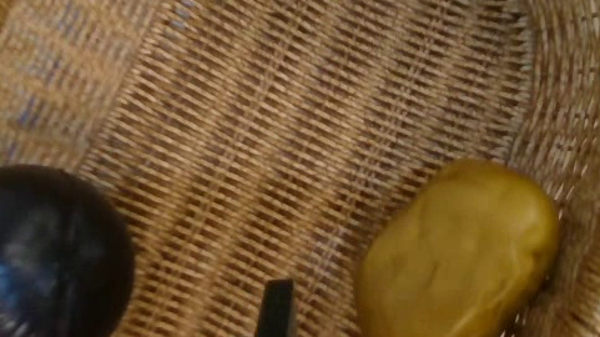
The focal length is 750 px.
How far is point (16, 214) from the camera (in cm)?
27.1
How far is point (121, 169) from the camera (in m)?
0.340
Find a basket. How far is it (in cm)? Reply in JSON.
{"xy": [256, 51], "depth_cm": 34.3}
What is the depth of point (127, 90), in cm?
34.4
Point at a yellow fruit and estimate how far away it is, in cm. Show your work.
Pixel: (463, 257)
Opposite edges: (389, 223), (511, 318)
Size in the image = sqrt((511 - 389)^2 + (318 - 223)^2) = 155 px
True size: about 5.5 cm
Depth = focal length * true size / size in the image = 750 * 5.5 / 155 = 26.6 cm
